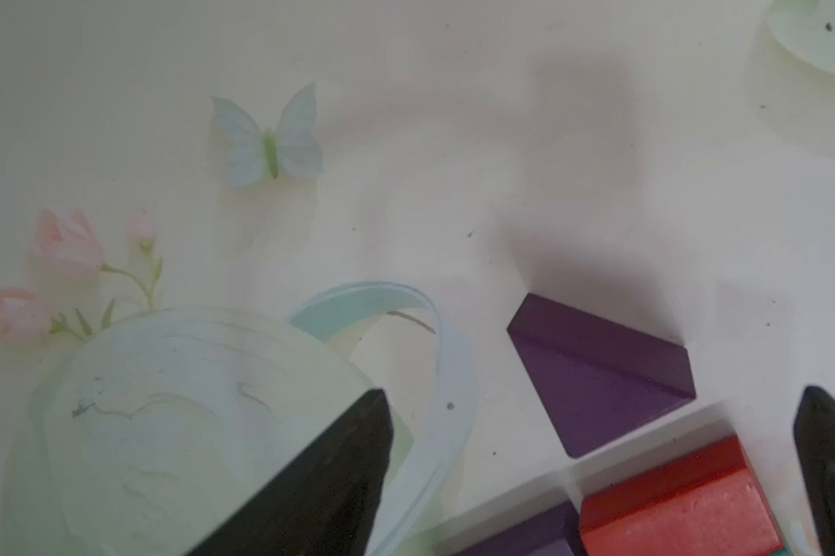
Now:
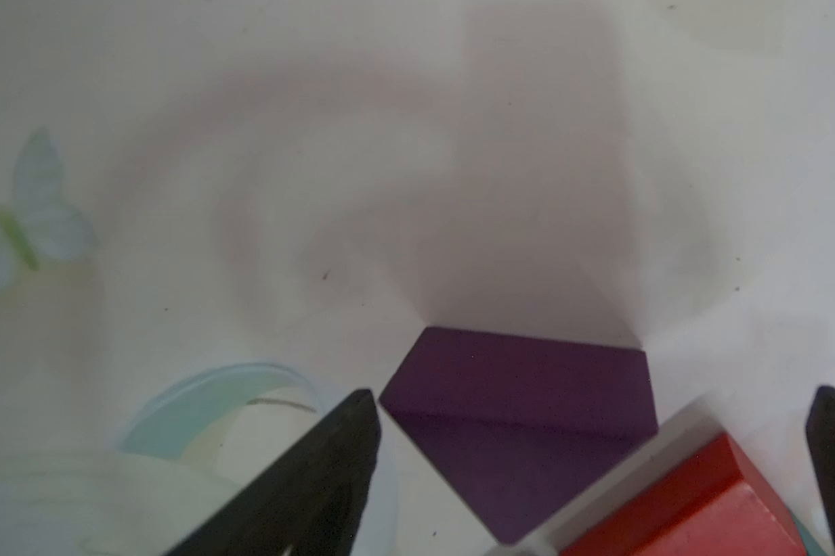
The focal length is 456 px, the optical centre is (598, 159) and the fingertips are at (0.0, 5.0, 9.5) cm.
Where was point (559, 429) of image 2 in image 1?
[629, 380]
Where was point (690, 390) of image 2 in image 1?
[716, 393]
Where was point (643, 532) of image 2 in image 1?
[658, 492]
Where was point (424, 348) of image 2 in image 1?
[529, 304]
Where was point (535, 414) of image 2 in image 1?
[613, 366]
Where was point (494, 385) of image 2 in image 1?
[582, 342]
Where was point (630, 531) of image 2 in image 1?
[648, 490]
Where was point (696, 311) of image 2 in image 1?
[733, 332]
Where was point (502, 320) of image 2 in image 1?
[584, 301]
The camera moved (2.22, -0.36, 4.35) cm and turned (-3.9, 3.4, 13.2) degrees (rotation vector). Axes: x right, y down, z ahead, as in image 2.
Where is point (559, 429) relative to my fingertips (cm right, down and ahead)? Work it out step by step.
In image 1: (629, 380)
Lens distortion: small
With the camera's turn undone = (629, 380) rotated by (3.9, -3.4, -13.2) degrees = (646, 333)
Parallax in y = 333 - 429 = -96 px
Pixels from centre = 333 - 159 = 174 px
Depth = (focal length × move down - pixels from centre × move ahead) / parallax = (456 × (-0.36) - 174 × 4.35) / (-96) = (-164.16 - 756.9) / (-96) = -921.06 / (-96) = 9.6 cm
Right of the camera ≈ -0.8 cm
Down from the camera ≈ 5.3 cm
From the fingertips = (right, down, depth) - fingertips = (-0.8, 5.3, 9.6) - (0.0, 5.0, 9.5) = (-0.8, 0.3, 0.1) cm
Would the fingertips close on that exact spot? yes
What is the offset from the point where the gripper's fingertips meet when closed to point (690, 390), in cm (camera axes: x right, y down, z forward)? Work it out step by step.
In image 1: (716, 393)
Lens distortion: small
With the camera's turn undone = (716, 393) rotated by (3.9, -3.4, -13.2) degrees = (729, 324)
Parallax in y = 324 - 390 = -66 px
Pixels from centre = 324 - 159 = 165 px
Depth = (focal length × move down - pixels from centre × move ahead) / parallax = (456 × (-0.36) - 165 × 4.35) / (-66) = (-164.16 - 717.75) / (-66) = -881.91 / (-66) = 13.4 cm
Right of the camera ≈ 2.7 cm
Down from the camera ≈ 6.4 cm
From the fingertips = (right, down, depth) - fingertips = (2.7, 6.4, 13.4) - (0.0, 5.0, 9.5) = (2.7, 1.4, 3.9) cm
Would the fingertips close on that exact spot? no
